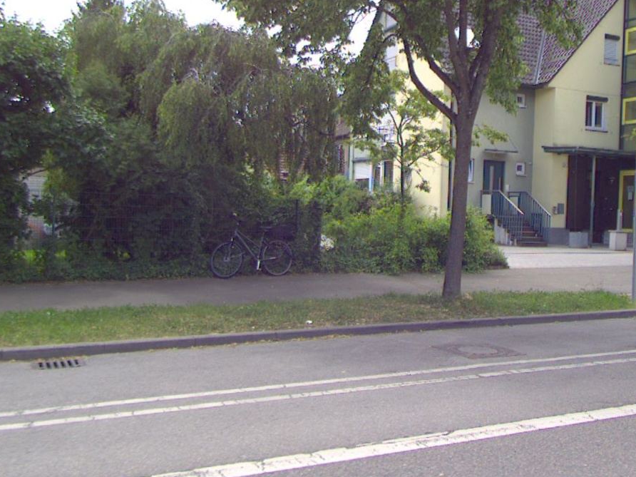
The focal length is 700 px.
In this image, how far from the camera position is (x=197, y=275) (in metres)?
13.0

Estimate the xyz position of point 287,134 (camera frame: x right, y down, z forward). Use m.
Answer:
(-0.70, -2.36, 16.45)

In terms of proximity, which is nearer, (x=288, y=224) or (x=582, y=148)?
(x=288, y=224)

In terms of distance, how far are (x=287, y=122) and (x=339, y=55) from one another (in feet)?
11.6

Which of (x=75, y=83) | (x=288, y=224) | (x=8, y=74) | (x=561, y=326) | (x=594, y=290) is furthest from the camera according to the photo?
(x=288, y=224)

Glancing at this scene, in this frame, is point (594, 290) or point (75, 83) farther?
point (75, 83)

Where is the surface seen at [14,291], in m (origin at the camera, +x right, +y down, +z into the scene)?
(-4.49, 0.76, 10.63)

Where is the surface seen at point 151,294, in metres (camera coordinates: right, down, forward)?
(-2.55, 0.82, 10.94)

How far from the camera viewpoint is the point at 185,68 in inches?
489

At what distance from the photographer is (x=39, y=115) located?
38.5 ft

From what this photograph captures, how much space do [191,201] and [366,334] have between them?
5.80 metres

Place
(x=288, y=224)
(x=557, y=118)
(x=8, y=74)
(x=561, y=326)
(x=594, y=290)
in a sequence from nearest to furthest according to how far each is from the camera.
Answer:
(x=561, y=326), (x=8, y=74), (x=594, y=290), (x=288, y=224), (x=557, y=118)

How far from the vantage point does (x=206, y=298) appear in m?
10.5

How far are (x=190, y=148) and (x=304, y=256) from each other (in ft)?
11.8

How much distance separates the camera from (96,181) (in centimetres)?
1325

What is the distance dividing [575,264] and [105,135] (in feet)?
37.5

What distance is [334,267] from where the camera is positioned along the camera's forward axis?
576 inches

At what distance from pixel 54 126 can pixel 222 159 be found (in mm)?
3574

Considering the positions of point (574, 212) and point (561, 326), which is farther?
point (574, 212)

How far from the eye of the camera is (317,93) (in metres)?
14.5

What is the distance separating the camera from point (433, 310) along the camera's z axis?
32.7 feet

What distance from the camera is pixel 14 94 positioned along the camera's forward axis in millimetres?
12354

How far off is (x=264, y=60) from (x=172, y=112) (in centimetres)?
270
